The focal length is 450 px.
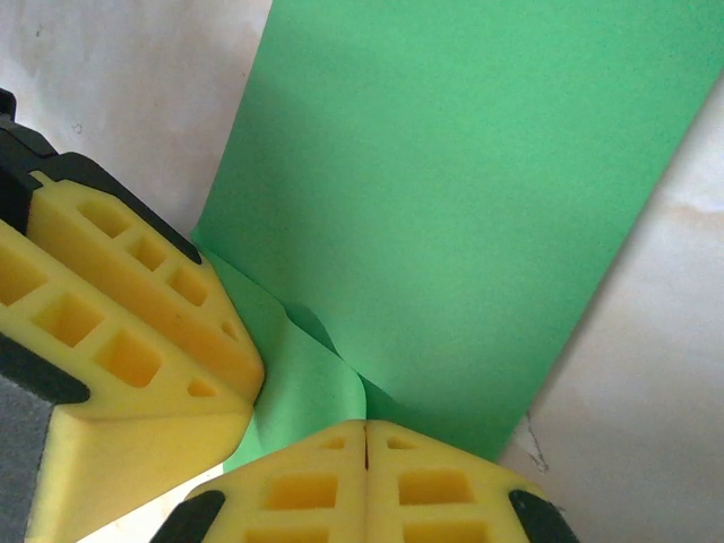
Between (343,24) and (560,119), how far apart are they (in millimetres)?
55

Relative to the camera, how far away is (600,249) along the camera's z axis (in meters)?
0.073

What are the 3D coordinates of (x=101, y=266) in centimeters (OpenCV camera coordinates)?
(-5.4, -0.2, 9.2)

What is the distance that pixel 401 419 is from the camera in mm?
92

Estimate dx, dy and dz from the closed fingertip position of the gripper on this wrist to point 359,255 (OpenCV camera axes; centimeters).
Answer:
(-0.1, -4.0, 0.5)

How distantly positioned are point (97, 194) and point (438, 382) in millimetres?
86

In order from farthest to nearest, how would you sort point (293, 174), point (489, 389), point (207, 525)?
point (293, 174)
point (489, 389)
point (207, 525)

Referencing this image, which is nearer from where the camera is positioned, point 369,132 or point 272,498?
point 272,498

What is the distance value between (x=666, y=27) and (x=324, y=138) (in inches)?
2.64

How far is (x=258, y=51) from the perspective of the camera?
116 mm

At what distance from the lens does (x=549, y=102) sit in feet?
0.256

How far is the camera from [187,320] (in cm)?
9.6

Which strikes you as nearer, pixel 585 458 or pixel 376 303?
pixel 585 458

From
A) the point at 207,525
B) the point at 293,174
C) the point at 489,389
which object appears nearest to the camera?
the point at 207,525

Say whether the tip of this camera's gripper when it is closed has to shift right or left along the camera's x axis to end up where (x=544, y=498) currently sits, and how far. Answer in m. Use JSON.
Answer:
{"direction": "right", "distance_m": 0.025}

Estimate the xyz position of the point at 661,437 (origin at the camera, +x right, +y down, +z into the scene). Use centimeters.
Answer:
(4.7, 2.5, 6.8)

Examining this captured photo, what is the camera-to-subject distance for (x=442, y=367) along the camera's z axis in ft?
0.287

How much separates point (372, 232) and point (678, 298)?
56 millimetres

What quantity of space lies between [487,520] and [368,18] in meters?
0.099

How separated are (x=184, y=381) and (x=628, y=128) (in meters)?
0.088

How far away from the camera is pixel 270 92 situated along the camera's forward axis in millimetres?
113

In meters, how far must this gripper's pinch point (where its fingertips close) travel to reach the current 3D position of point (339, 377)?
0.015

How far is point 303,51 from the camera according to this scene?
10.8cm

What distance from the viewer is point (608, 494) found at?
0.072 meters

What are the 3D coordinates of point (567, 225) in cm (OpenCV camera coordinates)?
(3.5, -0.9, 7.6)

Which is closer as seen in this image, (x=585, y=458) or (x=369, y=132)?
(x=585, y=458)

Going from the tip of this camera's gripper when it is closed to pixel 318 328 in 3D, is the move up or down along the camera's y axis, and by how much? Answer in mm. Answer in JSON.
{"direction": "up", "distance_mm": 23}
